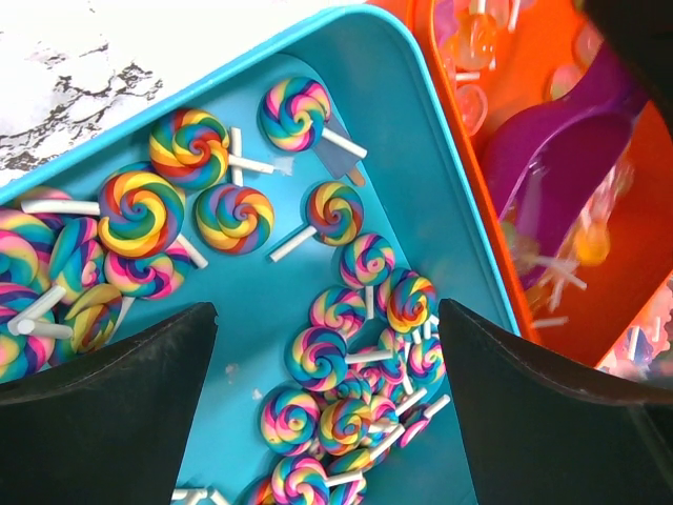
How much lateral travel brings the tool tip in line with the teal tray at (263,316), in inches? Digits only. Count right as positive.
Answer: -0.9
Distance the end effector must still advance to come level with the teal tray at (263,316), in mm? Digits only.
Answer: 5
